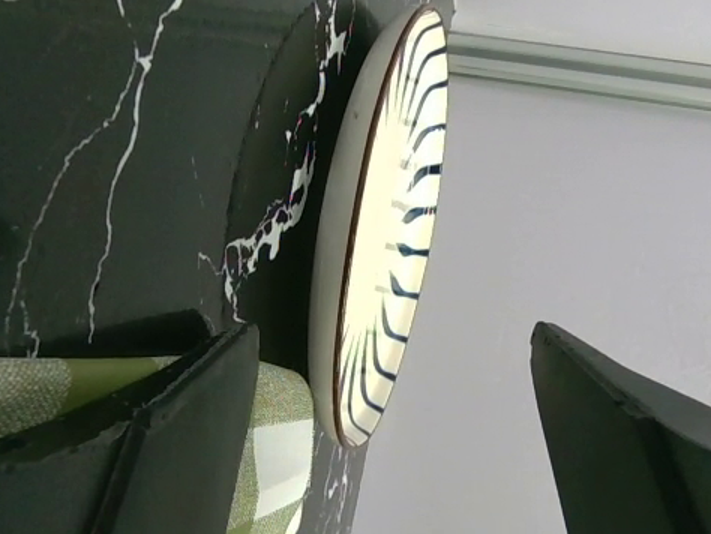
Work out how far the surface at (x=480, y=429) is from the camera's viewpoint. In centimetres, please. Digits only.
45.5
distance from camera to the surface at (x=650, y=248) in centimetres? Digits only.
45.1
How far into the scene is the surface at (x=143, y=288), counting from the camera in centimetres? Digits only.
11.6
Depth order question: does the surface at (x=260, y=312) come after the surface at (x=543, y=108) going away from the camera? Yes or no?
no
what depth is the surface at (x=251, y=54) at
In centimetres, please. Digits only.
14.0
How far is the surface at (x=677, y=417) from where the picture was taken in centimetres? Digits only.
8.2
